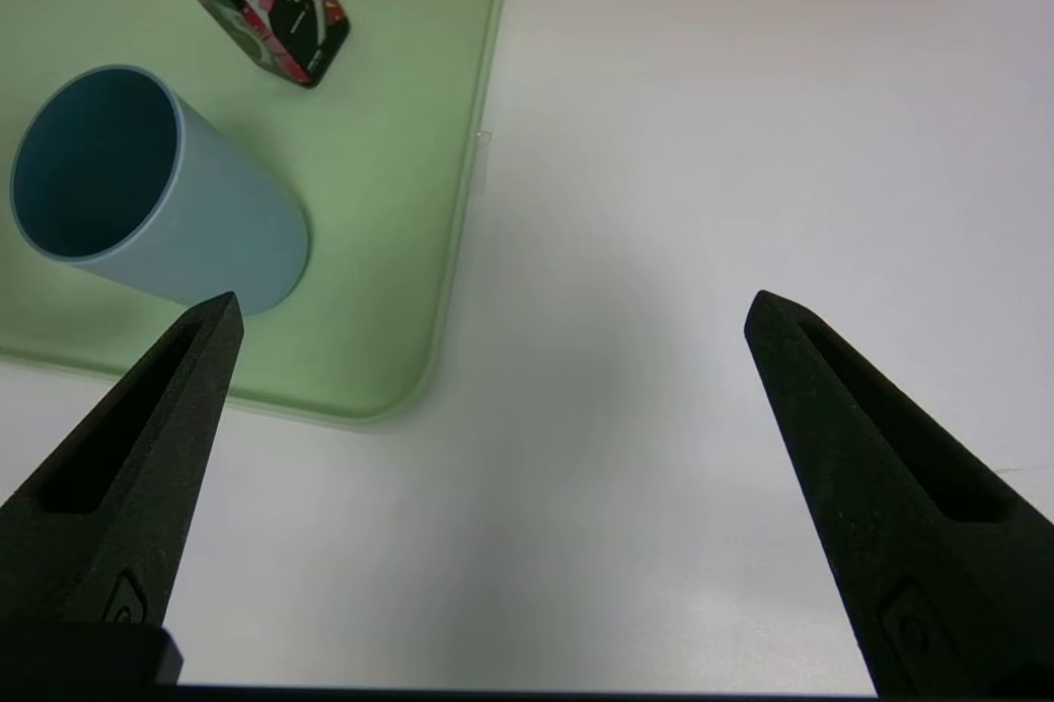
The real-world width of the cup at (x=170, y=204) is close to 65 millimeters.
The actual length of the cup at (x=170, y=204) is close to 113 millimeters.
The photo places the green tray at (x=364, y=141) at a depth of 314 millimeters.
